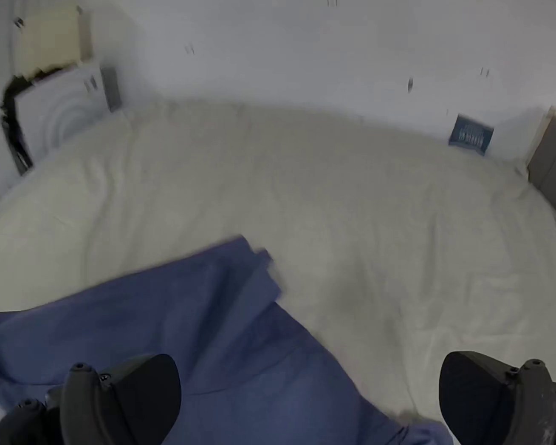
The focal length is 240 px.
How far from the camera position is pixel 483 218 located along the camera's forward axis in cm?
40.0

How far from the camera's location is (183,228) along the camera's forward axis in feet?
1.270

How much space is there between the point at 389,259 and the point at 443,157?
0.512m

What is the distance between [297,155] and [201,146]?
0.252 meters

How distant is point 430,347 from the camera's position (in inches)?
9.12

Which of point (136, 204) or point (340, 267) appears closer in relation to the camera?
point (340, 267)

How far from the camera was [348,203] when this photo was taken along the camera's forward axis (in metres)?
0.430

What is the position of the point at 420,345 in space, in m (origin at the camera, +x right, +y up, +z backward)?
(0.173, -0.153, -0.236)

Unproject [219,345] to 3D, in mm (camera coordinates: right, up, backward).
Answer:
(-70, -137, -248)

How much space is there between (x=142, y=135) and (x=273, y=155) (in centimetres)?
46.1

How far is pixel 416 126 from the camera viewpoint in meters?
0.816

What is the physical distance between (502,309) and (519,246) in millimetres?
205

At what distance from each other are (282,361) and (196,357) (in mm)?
98

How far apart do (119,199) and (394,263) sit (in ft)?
1.751

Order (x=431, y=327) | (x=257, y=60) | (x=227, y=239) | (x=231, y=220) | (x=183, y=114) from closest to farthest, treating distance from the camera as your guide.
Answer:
(x=431, y=327), (x=227, y=239), (x=231, y=220), (x=183, y=114), (x=257, y=60)

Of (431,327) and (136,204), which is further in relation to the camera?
(136,204)

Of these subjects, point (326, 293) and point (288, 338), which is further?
point (326, 293)

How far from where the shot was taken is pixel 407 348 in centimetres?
23.6

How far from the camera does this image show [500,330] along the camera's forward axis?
0.225 metres

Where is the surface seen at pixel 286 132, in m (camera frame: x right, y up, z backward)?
(0.019, 0.258, -0.667)

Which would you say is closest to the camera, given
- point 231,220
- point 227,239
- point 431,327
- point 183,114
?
point 431,327

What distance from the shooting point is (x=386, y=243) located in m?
0.358

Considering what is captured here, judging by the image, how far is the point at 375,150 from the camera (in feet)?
1.977
